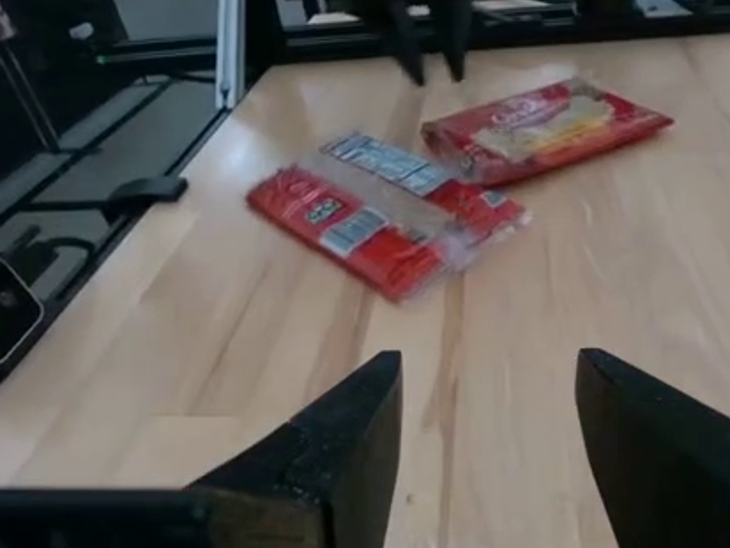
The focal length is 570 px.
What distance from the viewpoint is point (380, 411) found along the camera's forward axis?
0.08 metres

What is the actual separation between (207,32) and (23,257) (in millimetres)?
416

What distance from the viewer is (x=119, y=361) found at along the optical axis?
298mm

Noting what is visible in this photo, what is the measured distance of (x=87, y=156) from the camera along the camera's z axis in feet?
7.97

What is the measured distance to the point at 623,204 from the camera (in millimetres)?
327

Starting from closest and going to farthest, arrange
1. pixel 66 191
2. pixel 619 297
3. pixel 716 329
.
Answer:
pixel 716 329 < pixel 619 297 < pixel 66 191

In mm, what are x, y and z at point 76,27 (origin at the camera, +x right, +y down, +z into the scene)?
(-313, -270, 665)

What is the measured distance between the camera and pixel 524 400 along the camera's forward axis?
0.765ft

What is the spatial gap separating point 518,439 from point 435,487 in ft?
0.12

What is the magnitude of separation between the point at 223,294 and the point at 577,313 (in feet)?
0.62

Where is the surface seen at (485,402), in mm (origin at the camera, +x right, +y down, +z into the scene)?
(51, 54, 236)

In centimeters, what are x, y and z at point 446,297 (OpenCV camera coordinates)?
(4.2, 1.2, 29.1)

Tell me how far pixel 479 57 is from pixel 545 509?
46.3 cm

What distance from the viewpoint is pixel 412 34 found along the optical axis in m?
0.38

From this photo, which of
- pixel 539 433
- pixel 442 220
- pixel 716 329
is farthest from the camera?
pixel 442 220

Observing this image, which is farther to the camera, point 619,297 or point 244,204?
point 244,204

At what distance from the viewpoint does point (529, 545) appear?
0.19 m

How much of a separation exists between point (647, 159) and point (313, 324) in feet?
0.80

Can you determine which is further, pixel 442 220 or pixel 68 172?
pixel 68 172

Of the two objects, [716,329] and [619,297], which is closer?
[716,329]

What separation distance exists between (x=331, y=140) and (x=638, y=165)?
0.754 feet

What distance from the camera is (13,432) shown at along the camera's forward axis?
27.4 centimetres

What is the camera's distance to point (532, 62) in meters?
0.52
